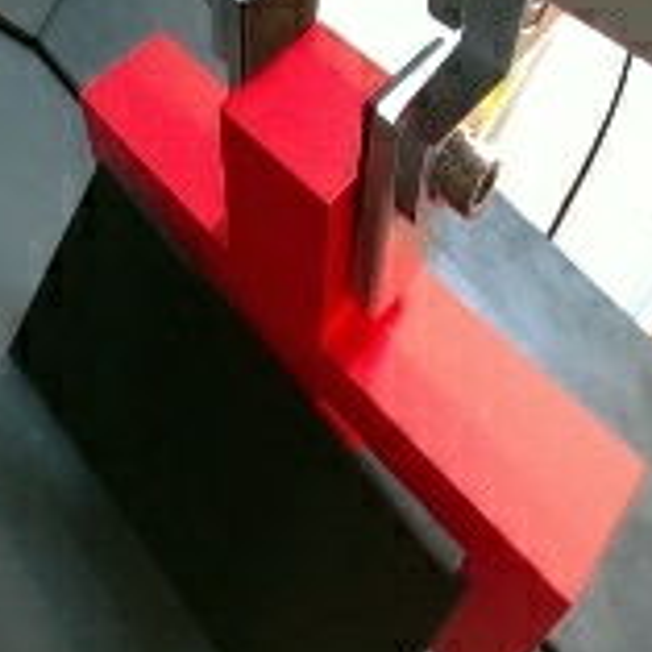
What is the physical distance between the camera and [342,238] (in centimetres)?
13.1

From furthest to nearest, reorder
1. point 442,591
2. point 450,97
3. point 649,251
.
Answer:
1. point 649,251
2. point 442,591
3. point 450,97

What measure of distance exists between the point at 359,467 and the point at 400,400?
0.014 m

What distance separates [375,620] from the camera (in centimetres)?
13.9

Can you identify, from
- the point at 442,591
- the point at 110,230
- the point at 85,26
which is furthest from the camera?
the point at 85,26

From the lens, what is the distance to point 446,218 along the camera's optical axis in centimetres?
46.5

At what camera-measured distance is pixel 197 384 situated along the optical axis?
0.509 ft

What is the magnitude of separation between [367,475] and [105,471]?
68 mm

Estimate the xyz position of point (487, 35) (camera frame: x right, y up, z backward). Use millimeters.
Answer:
(25, 34, -105)

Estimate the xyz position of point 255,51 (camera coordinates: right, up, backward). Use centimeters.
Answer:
(-1.5, 4.2, -13.3)

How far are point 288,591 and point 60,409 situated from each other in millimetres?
71

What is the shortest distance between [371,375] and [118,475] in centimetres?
6.8

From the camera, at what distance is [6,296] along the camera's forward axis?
0.636ft

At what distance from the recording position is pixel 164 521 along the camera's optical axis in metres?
0.156

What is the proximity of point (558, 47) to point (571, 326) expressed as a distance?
23.6cm

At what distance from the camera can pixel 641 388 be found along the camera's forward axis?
0.429 metres

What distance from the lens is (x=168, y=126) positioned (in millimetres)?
176

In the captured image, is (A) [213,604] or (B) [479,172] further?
(A) [213,604]

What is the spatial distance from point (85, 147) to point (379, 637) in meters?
0.322

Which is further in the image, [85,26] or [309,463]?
[85,26]

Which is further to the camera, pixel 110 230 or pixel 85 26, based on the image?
pixel 85 26

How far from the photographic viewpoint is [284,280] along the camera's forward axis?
5.50 inches

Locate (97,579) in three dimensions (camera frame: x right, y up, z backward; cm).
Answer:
(-5.0, -4.1, -13.7)
